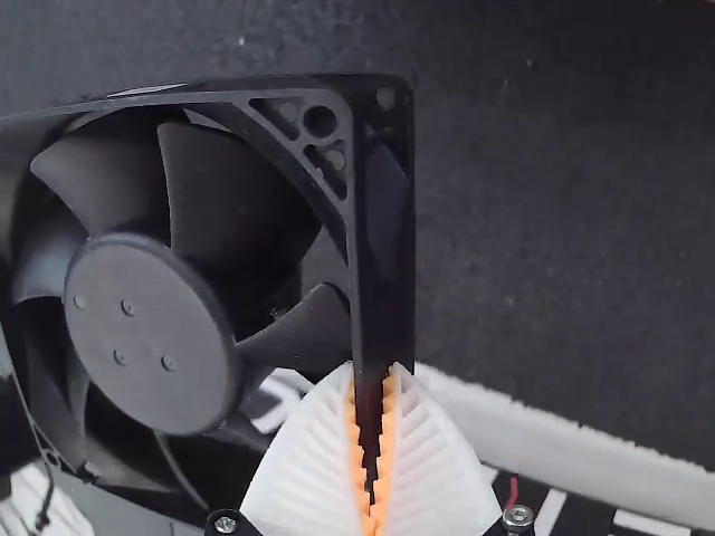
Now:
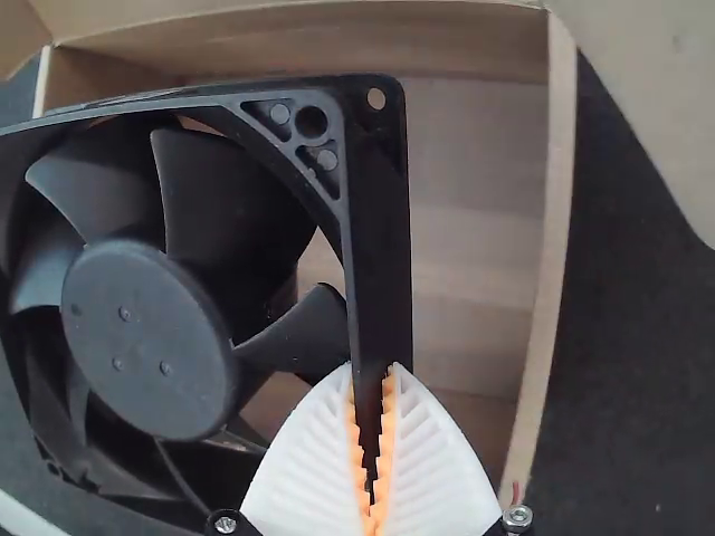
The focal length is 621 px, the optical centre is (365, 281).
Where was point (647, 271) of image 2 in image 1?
out of view
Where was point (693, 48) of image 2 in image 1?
out of view
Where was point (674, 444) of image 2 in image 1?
out of view
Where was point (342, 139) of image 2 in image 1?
moved
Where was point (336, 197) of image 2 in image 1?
moved
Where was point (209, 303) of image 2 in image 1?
moved
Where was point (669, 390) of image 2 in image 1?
out of view
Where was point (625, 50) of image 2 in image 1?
out of view
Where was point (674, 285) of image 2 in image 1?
out of view
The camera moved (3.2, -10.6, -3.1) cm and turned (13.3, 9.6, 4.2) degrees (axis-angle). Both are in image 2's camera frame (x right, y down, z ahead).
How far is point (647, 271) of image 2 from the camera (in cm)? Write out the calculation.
In image 1: out of view, so can't triangulate
Depth ≈ 20.7 cm
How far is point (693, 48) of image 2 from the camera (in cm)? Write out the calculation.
In image 1: out of view, so can't triangulate
Depth ≈ 18.9 cm
